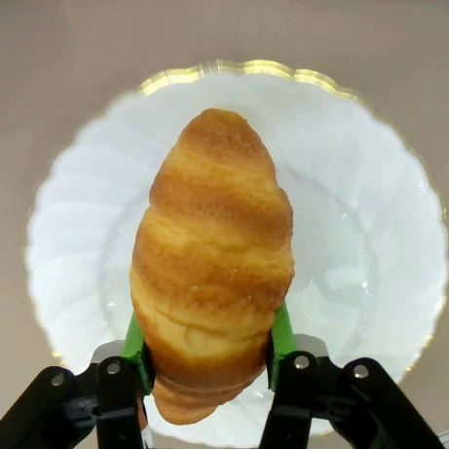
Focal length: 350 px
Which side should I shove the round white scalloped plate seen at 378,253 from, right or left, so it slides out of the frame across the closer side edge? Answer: left
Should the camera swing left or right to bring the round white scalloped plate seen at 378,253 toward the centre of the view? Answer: right
